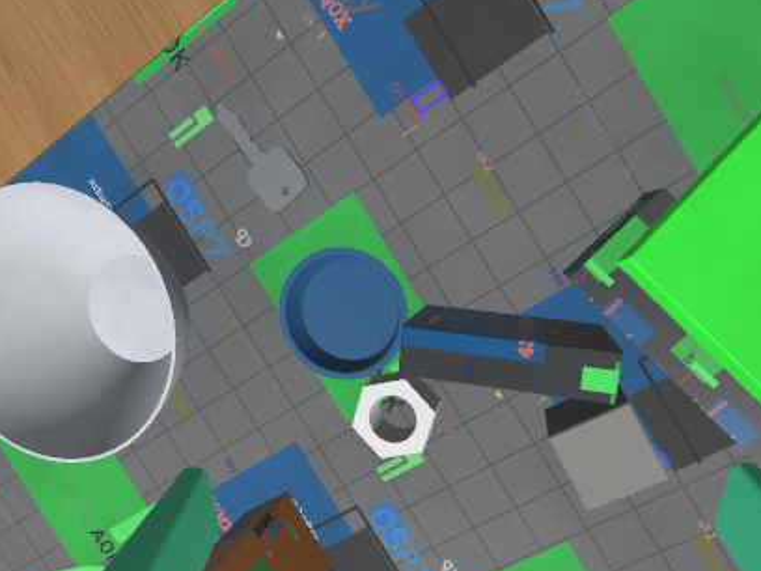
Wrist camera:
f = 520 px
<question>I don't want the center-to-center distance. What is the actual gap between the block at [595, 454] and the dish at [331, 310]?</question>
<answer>0.066 m</answer>
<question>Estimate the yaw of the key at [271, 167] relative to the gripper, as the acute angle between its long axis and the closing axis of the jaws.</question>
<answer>51°</answer>
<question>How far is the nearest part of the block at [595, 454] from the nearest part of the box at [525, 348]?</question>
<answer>0.008 m</answer>
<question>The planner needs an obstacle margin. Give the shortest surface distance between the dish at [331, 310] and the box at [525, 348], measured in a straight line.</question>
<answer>0.006 m</answer>
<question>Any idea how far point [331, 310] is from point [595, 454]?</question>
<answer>0.124 m</answer>
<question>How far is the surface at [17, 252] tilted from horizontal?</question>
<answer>59°</answer>
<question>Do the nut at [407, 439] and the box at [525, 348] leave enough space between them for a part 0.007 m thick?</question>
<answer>yes</answer>
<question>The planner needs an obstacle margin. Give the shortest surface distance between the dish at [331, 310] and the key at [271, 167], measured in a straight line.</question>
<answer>0.027 m</answer>
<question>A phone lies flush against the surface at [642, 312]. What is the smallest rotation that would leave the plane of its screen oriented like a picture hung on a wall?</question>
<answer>90°</answer>
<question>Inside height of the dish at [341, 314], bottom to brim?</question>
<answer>0.010 m</answer>
